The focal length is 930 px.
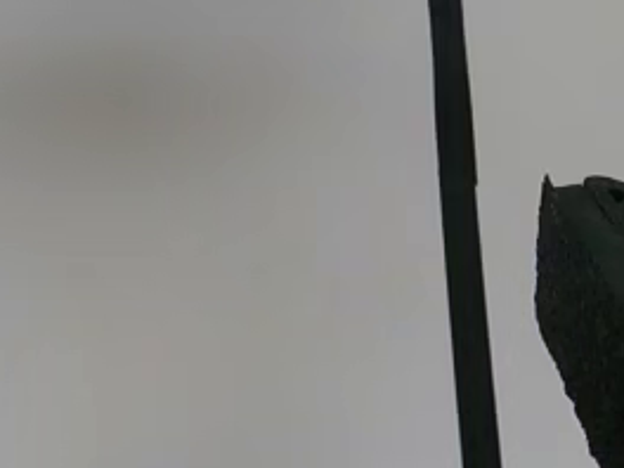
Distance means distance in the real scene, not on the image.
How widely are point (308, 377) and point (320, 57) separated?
6.65 inches

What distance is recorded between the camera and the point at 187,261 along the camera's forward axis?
0.448m

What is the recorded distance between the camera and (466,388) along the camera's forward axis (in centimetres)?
43.6

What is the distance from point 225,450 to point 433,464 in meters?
0.092

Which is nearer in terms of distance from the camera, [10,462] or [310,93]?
[10,462]

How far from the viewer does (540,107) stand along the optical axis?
0.488 metres

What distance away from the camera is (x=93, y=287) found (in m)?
0.441

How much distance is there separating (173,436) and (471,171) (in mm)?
194

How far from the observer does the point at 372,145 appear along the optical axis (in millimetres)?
475

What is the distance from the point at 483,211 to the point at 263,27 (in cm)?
15.3

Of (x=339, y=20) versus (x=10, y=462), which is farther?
(x=339, y=20)

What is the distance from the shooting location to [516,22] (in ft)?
1.659

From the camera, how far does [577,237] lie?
10.2 cm

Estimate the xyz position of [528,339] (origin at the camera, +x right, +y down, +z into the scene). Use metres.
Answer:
(0.102, 0.049, 0.446)

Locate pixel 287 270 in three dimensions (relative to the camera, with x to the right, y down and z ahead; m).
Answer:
(-0.012, 0.017, 0.450)

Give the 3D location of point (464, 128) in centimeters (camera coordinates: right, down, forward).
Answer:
(7.9, -5.5, 48.2)

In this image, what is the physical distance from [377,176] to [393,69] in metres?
0.063

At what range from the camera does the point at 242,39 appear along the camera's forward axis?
492 millimetres

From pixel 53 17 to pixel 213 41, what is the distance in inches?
3.46

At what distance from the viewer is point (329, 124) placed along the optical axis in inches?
18.80
